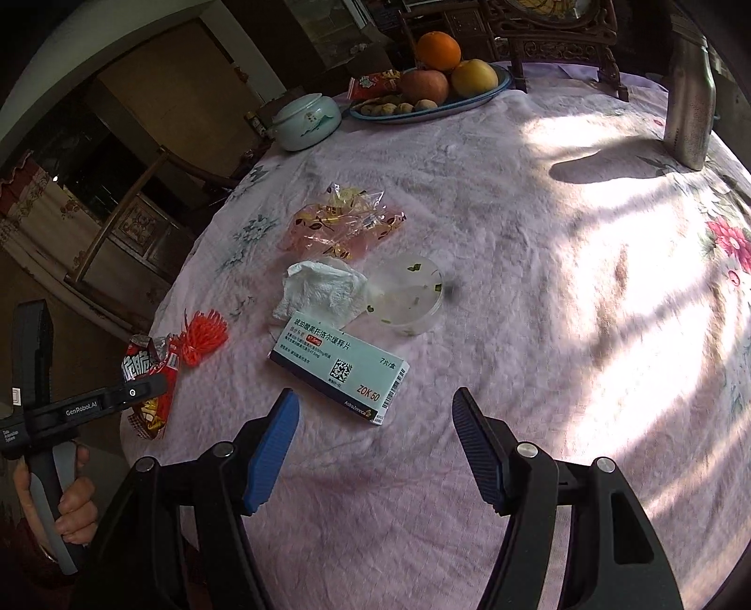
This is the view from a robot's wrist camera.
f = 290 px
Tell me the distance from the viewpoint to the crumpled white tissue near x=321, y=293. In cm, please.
22.3 cm
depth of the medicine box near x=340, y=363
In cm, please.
19.6 cm
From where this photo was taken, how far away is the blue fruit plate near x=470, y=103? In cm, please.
32.3 cm
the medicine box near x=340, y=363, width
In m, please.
0.045 m
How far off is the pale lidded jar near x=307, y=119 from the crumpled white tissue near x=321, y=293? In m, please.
0.397 m
